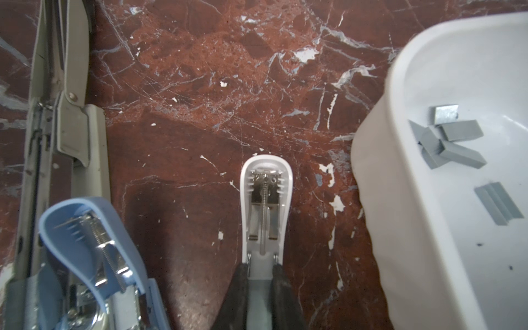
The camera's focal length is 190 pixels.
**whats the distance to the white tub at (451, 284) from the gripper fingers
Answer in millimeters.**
73 mm

